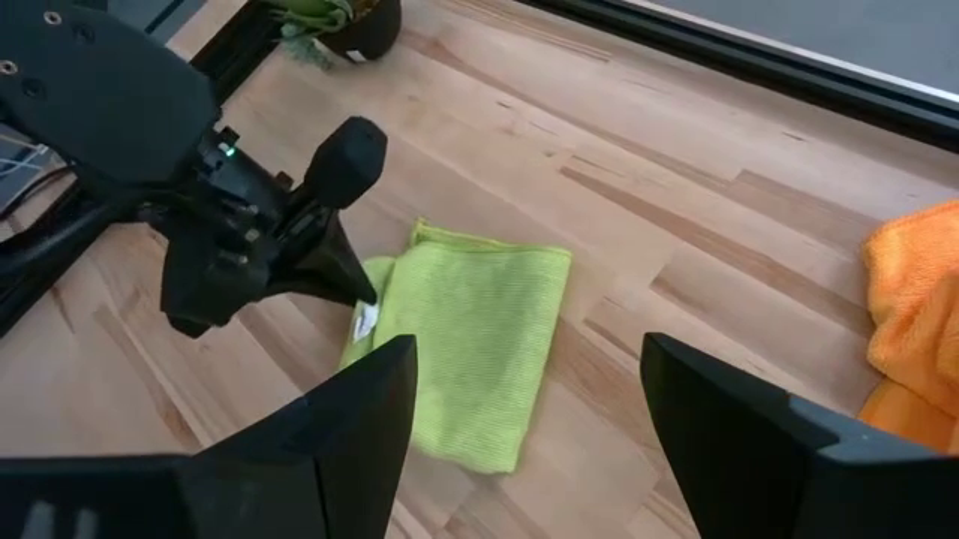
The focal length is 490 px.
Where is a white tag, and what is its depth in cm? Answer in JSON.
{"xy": [367, 316], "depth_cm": 38.0}
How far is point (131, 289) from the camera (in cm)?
48.3
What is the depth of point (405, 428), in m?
0.095
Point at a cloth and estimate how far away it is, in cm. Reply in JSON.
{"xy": [471, 289], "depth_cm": 37.7}
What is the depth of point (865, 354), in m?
0.291
